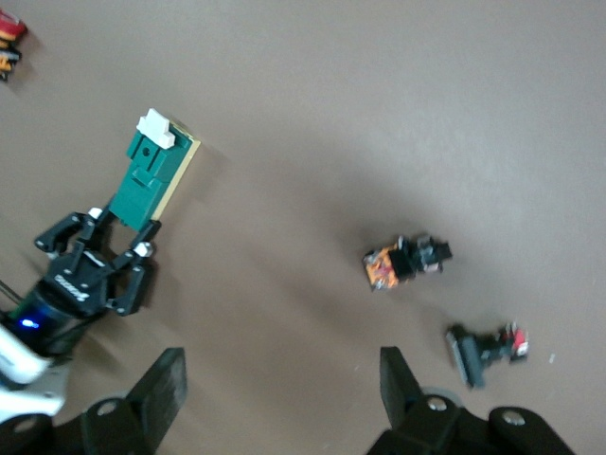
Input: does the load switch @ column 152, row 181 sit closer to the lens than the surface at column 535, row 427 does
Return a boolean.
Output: False
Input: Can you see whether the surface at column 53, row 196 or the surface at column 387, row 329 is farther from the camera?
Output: The surface at column 53, row 196 sits farther back.
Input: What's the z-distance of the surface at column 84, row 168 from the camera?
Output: Roughly 44.4 cm.
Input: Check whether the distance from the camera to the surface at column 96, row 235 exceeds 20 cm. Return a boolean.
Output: True
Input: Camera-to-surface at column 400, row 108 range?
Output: Depth: 33.9 cm.
